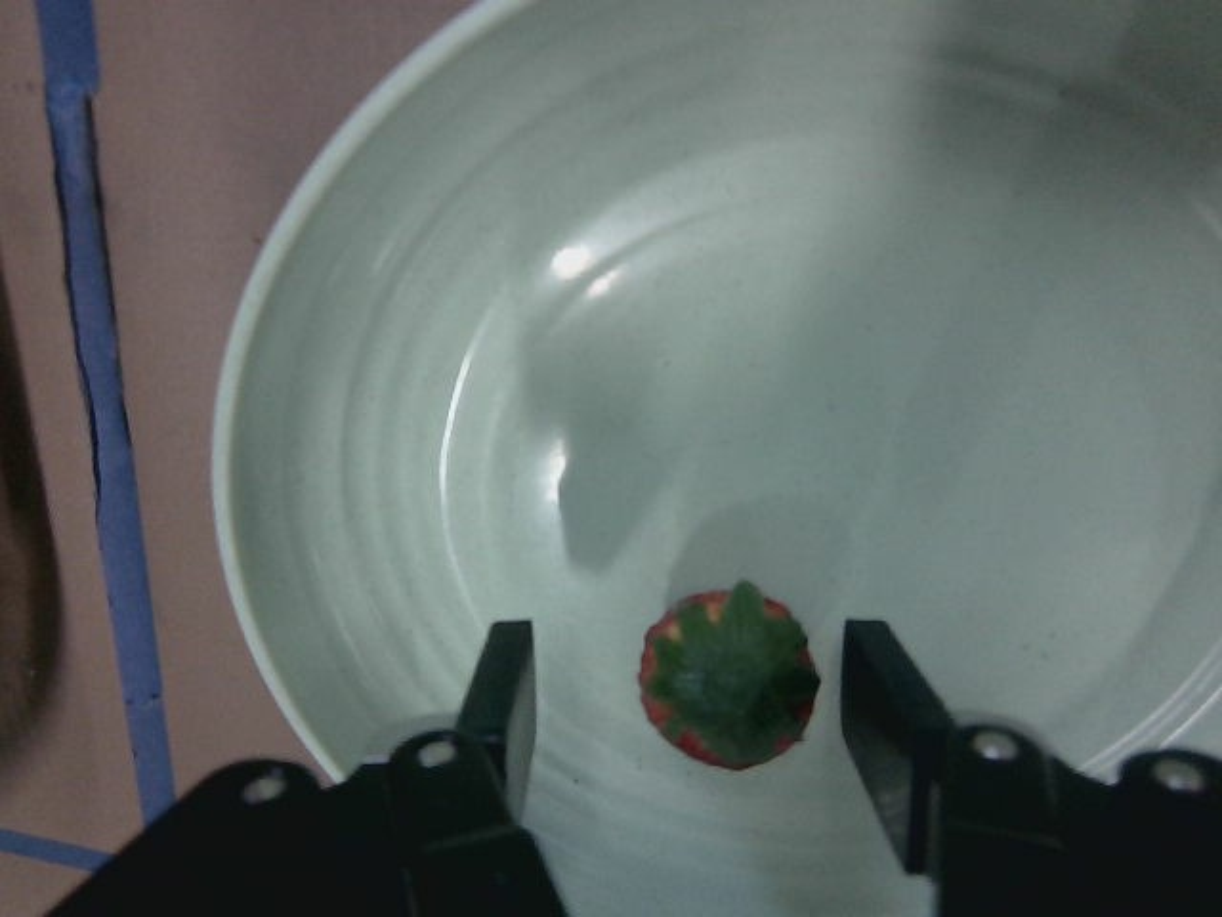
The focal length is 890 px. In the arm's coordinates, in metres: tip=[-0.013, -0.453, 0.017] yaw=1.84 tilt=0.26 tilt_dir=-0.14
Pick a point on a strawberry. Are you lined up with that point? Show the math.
Strawberry: pixel (728, 679)
Where the gripper would land: (690, 671)
Gap right in the image ≈ 0.007 m
Gap up in the image ≈ 0.005 m
Image right, in the arm's axes = (cos(yaw), sin(yaw)) = (cos(1.84), sin(1.84)) = (-0.266, 0.964)
Image up, in the arm's axes = (-sin(yaw), cos(yaw)) = (-0.964, -0.266)
Move = gap right × image right + gap up × image up = 0.007 × (-0.266, 0.964) + 0.005 × (-0.964, -0.266) = (-0.007, 0.005) m
New position = tip + move = (-0.013, -0.453) + (-0.007, 0.005) = (-0.020, -0.448) m
Distance to move = √((-0.007)² + 0.005²) = 0.009 m
Lined up (within 0.02 m)? 0.009 < 0.02, so yes
